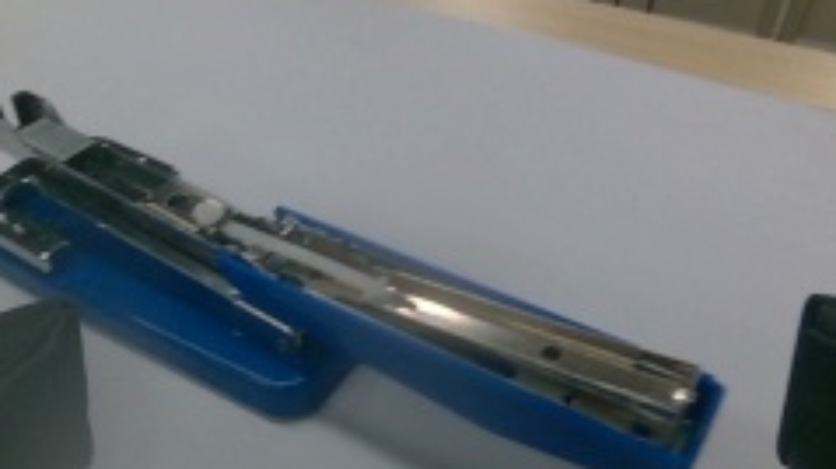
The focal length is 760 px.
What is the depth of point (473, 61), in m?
0.323
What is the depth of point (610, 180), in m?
0.257
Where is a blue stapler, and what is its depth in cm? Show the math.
Pixel: (267, 302)
Edges: (287, 418), (359, 240)
Size in pixels = sqrt((359 - 287)^2 + (418 - 240)^2) = 192 px
Real size: about 4.6 cm
Depth = focal length * real size / size in pixels = 760 * 4.6 / 192 = 18.2 cm
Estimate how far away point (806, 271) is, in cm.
22.1
